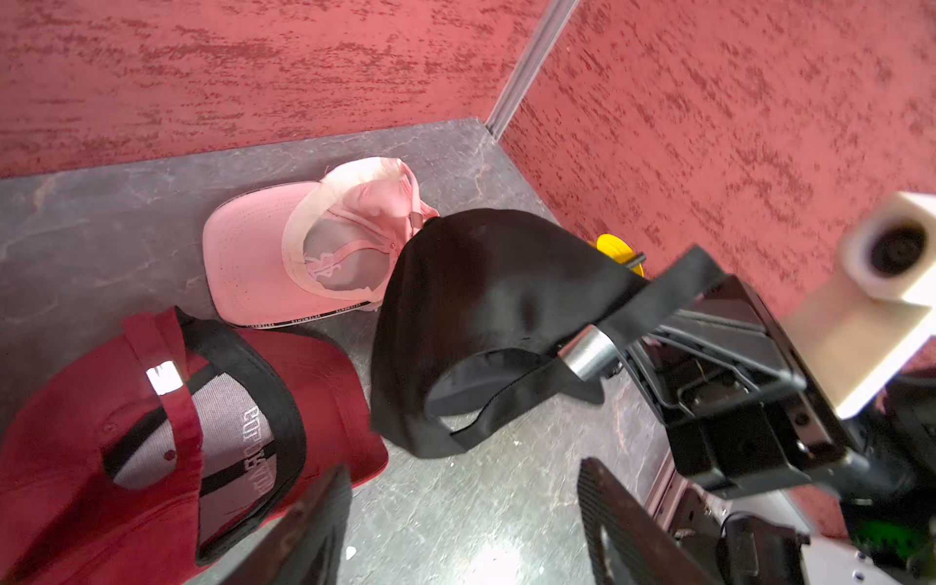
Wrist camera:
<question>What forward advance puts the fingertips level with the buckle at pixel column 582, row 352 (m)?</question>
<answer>0.056 m</answer>
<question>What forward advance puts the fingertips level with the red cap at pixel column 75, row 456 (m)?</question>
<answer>0.084 m</answer>
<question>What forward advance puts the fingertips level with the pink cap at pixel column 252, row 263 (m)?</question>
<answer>0.286 m</answer>
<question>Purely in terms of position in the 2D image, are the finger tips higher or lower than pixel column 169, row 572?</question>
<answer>higher</answer>
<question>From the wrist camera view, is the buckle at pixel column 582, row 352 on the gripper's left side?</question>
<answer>no</answer>
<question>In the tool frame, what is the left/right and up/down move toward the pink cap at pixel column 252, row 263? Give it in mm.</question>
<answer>left: 242 mm, down: 56 mm</answer>
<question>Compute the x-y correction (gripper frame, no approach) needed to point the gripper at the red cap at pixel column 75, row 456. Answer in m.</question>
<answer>left: 0.255 m, down: 0.100 m</answer>
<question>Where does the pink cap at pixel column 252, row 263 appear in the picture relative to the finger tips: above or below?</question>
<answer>above</answer>
